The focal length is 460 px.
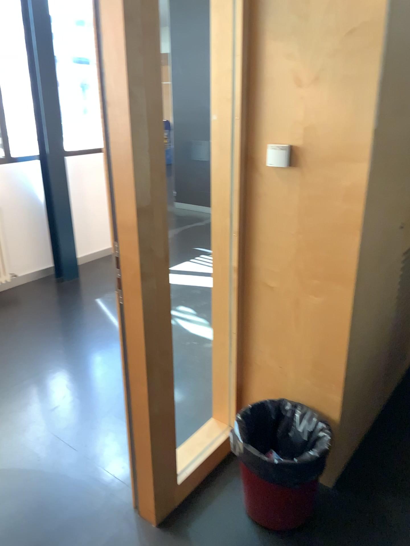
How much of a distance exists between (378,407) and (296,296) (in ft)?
3.33

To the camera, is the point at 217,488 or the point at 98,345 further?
the point at 98,345

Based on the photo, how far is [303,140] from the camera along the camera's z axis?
1.59 metres

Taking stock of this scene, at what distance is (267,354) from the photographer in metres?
1.97

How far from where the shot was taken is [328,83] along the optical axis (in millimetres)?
1482

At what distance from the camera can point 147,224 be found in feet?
4.71

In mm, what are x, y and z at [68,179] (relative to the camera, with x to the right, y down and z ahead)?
(-1290, -836, 4324)

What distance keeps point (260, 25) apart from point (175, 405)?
5.54 ft

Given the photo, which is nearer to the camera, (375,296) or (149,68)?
(149,68)

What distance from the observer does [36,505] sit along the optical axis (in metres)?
1.87

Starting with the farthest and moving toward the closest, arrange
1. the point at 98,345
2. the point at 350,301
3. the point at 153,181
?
the point at 98,345 > the point at 350,301 > the point at 153,181

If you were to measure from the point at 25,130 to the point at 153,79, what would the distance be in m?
2.94

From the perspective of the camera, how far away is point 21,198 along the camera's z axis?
13.0ft

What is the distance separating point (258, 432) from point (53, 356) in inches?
61.9

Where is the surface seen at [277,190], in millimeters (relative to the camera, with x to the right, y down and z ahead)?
(276, -290, 1709)

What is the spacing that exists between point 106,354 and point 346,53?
88.6 inches

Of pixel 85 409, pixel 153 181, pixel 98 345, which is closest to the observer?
pixel 153 181

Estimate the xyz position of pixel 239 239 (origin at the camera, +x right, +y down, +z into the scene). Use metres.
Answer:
(0.14, -0.11, 1.85)

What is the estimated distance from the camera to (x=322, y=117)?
1.53 m

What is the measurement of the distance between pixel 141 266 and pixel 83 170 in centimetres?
336

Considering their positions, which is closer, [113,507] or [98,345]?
[113,507]

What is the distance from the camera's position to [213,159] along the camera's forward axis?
1.82 metres

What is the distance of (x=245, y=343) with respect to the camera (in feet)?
6.58
